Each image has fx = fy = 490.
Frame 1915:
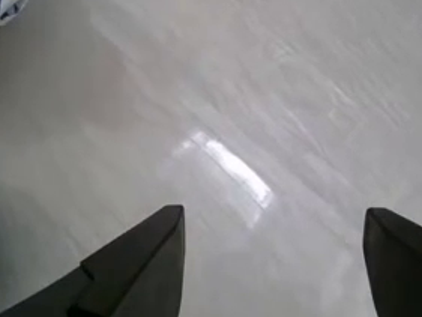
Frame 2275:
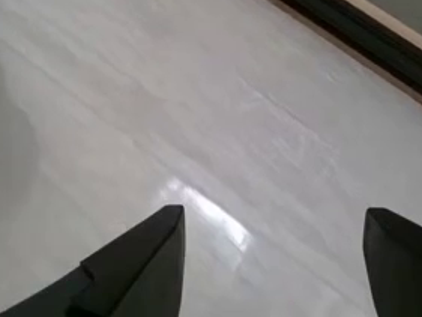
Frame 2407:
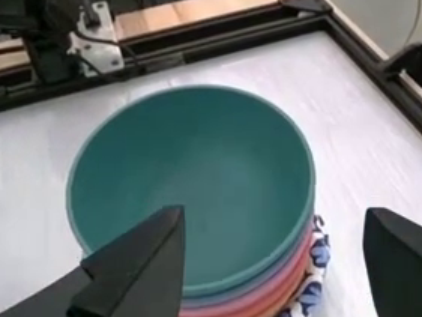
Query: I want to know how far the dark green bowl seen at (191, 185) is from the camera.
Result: Roughly 36.3 cm
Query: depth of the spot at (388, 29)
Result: Roughly 222.0 cm
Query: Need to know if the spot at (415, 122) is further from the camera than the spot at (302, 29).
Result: No
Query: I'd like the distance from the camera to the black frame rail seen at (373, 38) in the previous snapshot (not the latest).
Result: Roughly 36.9 cm
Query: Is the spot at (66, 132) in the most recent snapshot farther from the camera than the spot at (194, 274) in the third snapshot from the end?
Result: Yes
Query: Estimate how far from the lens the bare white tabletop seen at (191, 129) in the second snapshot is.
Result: Roughly 36.1 cm
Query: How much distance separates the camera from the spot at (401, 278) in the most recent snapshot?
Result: Roughly 8.7 cm
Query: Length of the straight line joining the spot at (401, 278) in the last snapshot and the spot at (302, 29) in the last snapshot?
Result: Roughly 62.6 cm
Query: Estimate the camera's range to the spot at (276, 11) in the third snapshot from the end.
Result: Roughly 33.1 cm
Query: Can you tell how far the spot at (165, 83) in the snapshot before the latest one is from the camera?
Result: Roughly 37.3 cm
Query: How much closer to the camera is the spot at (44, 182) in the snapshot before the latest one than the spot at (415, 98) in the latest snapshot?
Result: 19.3 cm
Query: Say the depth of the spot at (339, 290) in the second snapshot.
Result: Roughly 32.2 cm
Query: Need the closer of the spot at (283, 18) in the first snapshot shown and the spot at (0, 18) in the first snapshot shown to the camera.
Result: The spot at (0, 18) in the first snapshot shown
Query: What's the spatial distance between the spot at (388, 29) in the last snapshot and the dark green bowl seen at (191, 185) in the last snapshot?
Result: Roughly 213.2 cm
